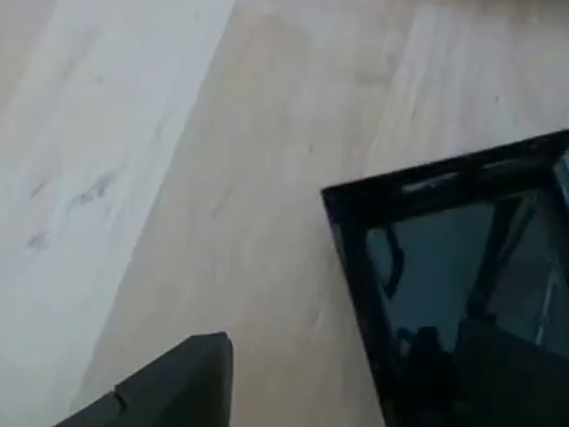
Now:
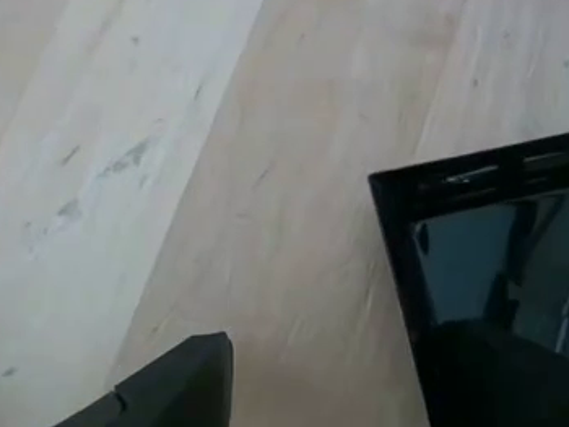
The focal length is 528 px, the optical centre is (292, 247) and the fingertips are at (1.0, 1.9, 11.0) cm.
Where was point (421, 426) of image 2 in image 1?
[374, 420]
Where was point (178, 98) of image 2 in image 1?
[139, 134]
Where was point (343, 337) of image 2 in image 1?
[299, 343]
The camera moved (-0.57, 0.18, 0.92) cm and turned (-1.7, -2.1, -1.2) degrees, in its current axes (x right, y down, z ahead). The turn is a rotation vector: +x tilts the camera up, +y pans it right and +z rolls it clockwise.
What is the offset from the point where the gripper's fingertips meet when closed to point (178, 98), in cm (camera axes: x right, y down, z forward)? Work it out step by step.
In image 1: (139, 134)
Lens distortion: small
Corrected for the turn = (139, 134) rotated by (1.7, 2.1, 1.2) degrees = (161, 116)
Parallax in y = 116 - 98 = 18 px
Pixels from centre = 116 - 247 = -131 px
Depth = (focal length · move down - pixels from centre · move ahead) / parallax = (528 · 0.18 - (-131) · 0.92) / 18 = (95.04 - (-120.52)) / 18 = 215.56 / 18 = 12.0 cm
Right of the camera = (x - centre x) · depth / focal length = (178 - 292) · 12.0 / 528 = -2.6 cm
Down from the camera = (y - centre y) · depth / focal length = (98 - 247) · 12.0 / 528 = -3.4 cm
Offset = (right, down, depth) - fingertips = (-2.6, -3.4, 12.0) - (1.0, 1.9, 11.0) = (-3.6, -5.3, 1.0) cm
Between the fingers? no
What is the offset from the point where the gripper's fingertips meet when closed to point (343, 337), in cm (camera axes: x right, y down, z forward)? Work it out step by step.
In image 1: (299, 343)
Lens distortion: small
Corrected for the turn = (299, 343) rotated by (1.7, 2.1, 1.2) degrees = (316, 327)
Parallax in x = 316 - 343 = -27 px
Pixels from centre = 316 - 292 = 24 px
Depth = (focal length · move right - pixels from centre · move ahead) / parallax = (528 · (-0.57) - 24 · 0.92) / (-27) = (-300.96 - 22.08) / (-27) = -323.04 / (-27) = 12.0 cm
Right of the camera = (x - centre x) · depth / focal length = (343 - 292) · 12.0 / 528 = 1.2 cm
Down from the camera = (y - centre y) · depth / focal length = (337 - 247) · 12.0 / 528 = 2.0 cm
Offset = (right, down, depth) - fingertips = (1.2, 2.0, 12.0) - (1.0, 1.9, 11.0) = (0.2, 0.1, 1.0) cm
Between the fingers? maybe
